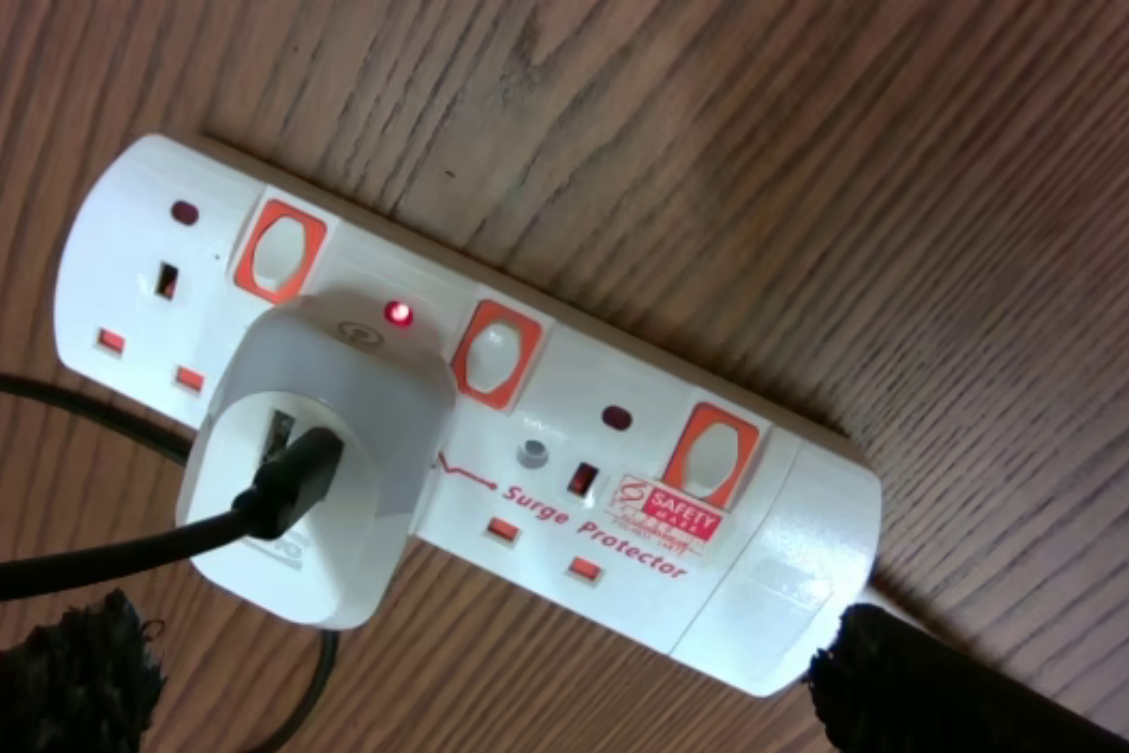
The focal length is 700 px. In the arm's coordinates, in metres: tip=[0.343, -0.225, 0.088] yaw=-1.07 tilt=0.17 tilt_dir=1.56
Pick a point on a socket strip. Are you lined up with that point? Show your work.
Socket strip: at (638, 490)
Going straight down, the gripper lands at: (546, 439)
Error right in the picture ≈ 0.021 m
Error up in the picture ≈ -0.010 m
Picture right, in the arm's axes = (cos(yaw), sin(yaw)) = (cos(-1.07), sin(-1.07)) = (0.480, -0.877)
Picture up, in the arm's axes = (-sin(yaw), cos(yaw)) = (0.877, 0.480)
Move = error right × picture right + error up × picture up = 0.021 × (0.480, -0.877) + (-0.010) × (0.877, 0.480) = (0.001, -0.023) m
Target = tip + move = (0.343, -0.225) + (0.001, -0.023) = (0.344, -0.248) m
Distance to move = √(0.001² + (-0.023)²) = 0.023 m
Lined up (within 0.02 m)? 0.023 ≥ 0.02, so no
